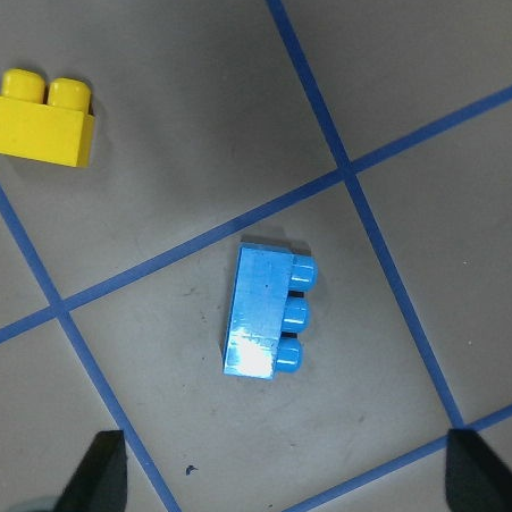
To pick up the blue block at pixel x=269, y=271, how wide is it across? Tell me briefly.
Close to 58 millimetres.
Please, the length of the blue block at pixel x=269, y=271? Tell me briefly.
around 95 millimetres
